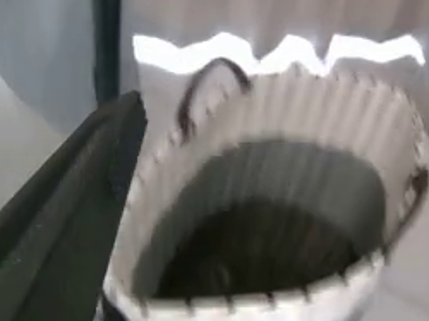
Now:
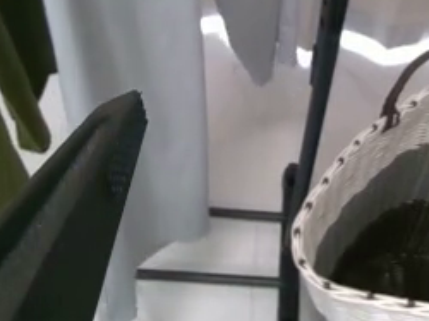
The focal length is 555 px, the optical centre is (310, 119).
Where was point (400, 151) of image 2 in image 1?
[204, 161]
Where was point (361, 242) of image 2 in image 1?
[180, 255]
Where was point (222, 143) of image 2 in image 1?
[13, 182]
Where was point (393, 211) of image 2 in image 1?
[210, 219]
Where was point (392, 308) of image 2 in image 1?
[214, 320]
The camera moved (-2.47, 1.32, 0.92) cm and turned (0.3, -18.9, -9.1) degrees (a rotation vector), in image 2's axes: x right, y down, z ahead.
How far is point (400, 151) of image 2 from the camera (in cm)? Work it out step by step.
In image 1: (204, 161)
Lens distortion: small
Without the rotation = (204, 161) rotated by (-0.3, 18.9, 9.1) degrees = (383, 161)
Disparity in x = 383 − 400 = -17 px
Pixels from centre = 383 − 310 = 73 px
Depth = (focal length × move right − pixels from centre × move ahead) ÷ disparity = (555 × (-2.47) − 73 × 0.92) ÷ (-17) = (-1370.85 − 67.16) ÷ (-17) = -1438.01 ÷ (-17) = 84.6 cm
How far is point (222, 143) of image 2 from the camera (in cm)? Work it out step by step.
In image 1: (13, 182)
Lens distortion: small
Without the rotation = (13, 182) rotated by (-0.3, 18.9, 9.1) degrees = (213, 149)
Disparity in x = 213 − 222 = -9 px, too small to triangulate
Depth by eye ≈ 125.3 cm
